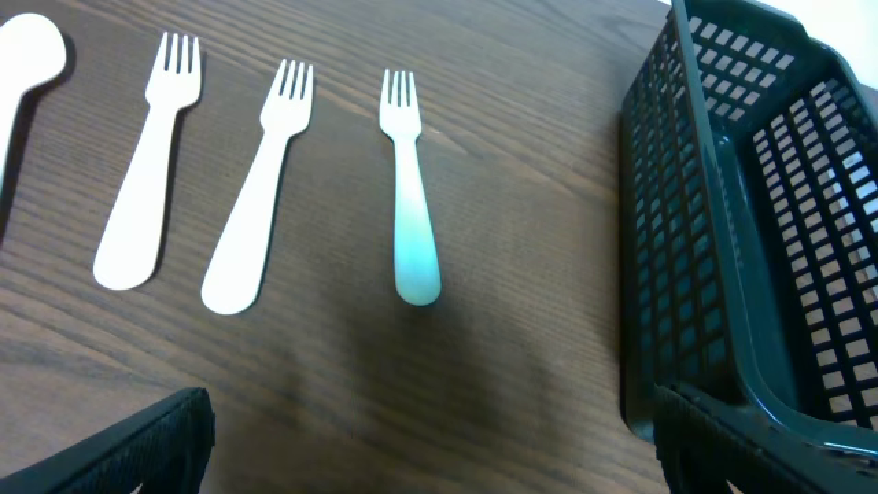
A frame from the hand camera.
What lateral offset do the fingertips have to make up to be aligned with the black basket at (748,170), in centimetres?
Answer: Around 22.9 centimetres right.
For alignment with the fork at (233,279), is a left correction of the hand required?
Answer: yes
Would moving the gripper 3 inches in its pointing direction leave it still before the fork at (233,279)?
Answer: yes
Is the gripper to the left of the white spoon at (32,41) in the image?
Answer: no
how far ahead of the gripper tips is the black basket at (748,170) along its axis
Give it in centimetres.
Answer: The black basket at (748,170) is 25.1 centimetres ahead.
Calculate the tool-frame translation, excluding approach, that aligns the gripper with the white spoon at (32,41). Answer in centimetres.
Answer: You'd move 21.7 centimetres left and 6.7 centimetres up.
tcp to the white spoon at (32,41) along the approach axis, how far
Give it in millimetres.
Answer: Around 188 millimetres forward.
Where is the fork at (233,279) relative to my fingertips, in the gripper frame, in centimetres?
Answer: Shift 9.2 centimetres left, 2.8 centimetres down and 10.1 centimetres forward.
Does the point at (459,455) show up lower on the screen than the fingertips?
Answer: Yes.
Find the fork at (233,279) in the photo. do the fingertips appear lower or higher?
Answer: In the photo, the fingertips appear lower than the fork at (233,279).
